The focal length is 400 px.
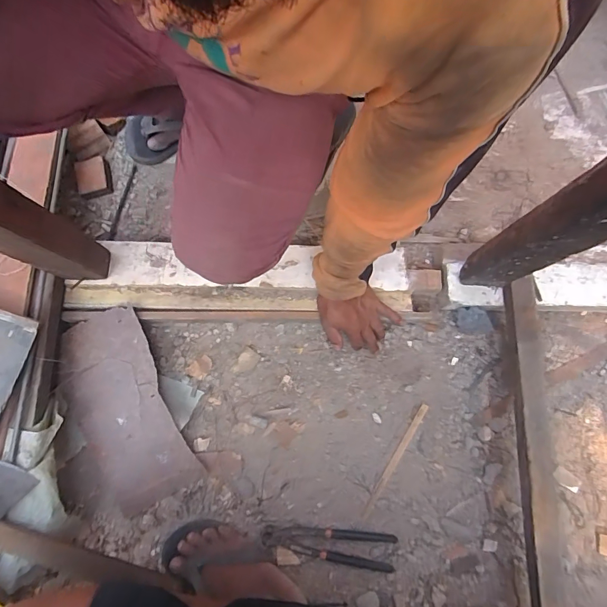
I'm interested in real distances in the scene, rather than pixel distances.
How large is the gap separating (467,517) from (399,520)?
117mm

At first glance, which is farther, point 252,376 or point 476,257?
point 252,376

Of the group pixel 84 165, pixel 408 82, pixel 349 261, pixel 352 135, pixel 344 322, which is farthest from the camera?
pixel 84 165

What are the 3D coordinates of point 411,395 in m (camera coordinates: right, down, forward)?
(0.194, 0.164, 0.713)

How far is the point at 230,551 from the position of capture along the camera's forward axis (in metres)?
0.654

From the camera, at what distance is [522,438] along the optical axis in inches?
23.50

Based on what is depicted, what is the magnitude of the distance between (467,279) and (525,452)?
0.901 ft

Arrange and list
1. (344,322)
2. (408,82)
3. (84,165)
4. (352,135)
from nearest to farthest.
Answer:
1. (408,82)
2. (352,135)
3. (344,322)
4. (84,165)

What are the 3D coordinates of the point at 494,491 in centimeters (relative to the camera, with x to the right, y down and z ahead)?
(33.3, 32.8, 69.3)

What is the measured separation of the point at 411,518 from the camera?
676 millimetres

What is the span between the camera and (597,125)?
80.0 centimetres

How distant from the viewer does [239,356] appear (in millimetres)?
730

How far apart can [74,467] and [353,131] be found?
2.300 ft

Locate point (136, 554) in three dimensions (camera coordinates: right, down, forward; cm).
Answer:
(-28.2, 42.5, 67.3)

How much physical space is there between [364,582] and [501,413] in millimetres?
366

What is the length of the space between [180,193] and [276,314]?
0.287 m

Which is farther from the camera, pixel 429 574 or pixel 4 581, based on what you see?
pixel 429 574

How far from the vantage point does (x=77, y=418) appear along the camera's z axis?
680 millimetres

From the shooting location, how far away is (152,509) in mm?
679

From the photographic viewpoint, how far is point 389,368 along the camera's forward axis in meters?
0.718

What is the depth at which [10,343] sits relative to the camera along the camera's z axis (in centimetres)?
58.8

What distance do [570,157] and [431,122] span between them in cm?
69.6

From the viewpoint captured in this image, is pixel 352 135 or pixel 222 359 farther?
pixel 222 359
